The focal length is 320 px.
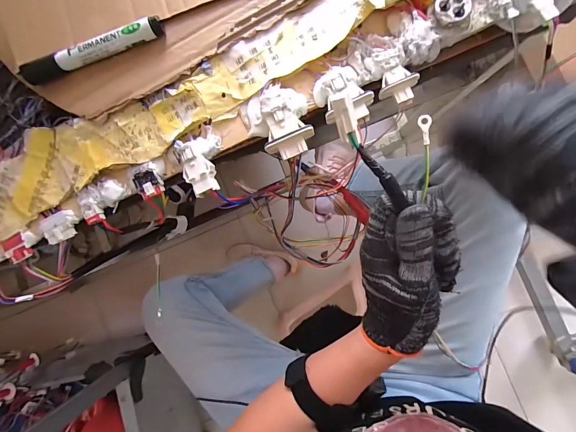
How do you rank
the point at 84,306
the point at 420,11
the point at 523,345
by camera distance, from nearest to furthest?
the point at 420,11, the point at 523,345, the point at 84,306

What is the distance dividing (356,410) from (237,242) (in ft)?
2.748

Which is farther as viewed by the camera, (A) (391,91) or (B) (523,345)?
(B) (523,345)

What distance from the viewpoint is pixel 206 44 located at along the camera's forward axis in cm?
28.2

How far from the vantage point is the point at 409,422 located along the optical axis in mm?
276

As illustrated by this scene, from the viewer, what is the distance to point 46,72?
0.290 meters

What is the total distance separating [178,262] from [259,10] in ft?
3.454

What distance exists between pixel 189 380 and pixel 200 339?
76mm

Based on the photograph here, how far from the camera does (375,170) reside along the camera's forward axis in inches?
8.29

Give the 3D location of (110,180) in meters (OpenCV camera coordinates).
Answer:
(-0.164, -0.033, 0.294)

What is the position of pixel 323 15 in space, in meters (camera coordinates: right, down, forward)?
(0.030, -0.171, 0.271)

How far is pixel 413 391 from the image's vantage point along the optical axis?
1.436 ft

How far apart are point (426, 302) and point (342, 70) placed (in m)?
0.194

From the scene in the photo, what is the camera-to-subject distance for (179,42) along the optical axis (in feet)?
0.941

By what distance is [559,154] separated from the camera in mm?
177

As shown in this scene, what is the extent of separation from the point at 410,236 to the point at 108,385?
751 millimetres

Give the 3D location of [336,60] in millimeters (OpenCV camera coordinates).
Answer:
(42, -134, 274)

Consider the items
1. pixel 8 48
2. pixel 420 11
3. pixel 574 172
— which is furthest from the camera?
pixel 8 48

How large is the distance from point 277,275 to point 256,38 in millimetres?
774

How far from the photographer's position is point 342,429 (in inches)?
11.49

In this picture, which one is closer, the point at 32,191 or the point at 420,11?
the point at 420,11

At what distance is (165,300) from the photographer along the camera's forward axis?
0.609 m
